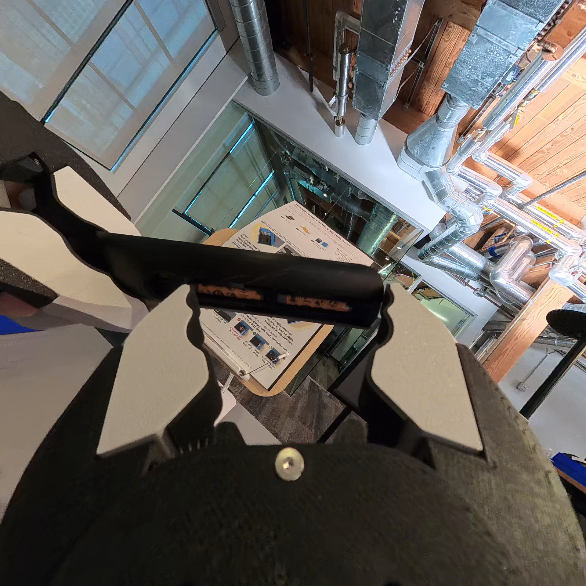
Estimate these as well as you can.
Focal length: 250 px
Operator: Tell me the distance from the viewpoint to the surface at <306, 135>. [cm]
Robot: 295.7
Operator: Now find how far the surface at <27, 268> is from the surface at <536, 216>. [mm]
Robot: 3454
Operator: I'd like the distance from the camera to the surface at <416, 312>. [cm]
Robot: 10.0
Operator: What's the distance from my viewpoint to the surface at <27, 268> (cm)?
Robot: 10.5
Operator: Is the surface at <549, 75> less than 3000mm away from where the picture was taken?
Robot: Yes
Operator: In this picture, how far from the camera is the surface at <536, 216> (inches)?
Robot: 94.3
